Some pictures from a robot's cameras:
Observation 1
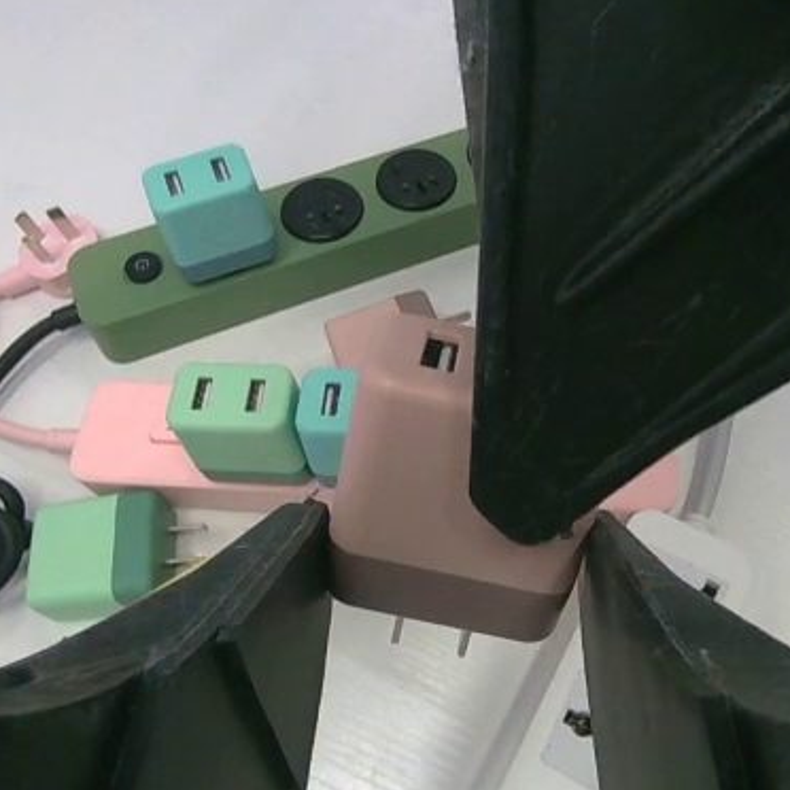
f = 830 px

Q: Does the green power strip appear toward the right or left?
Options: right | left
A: left
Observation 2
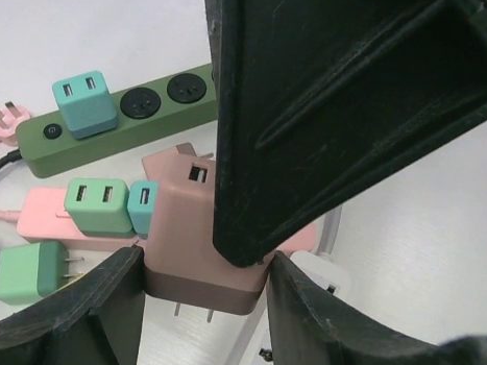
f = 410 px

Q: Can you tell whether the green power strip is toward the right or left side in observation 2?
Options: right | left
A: left
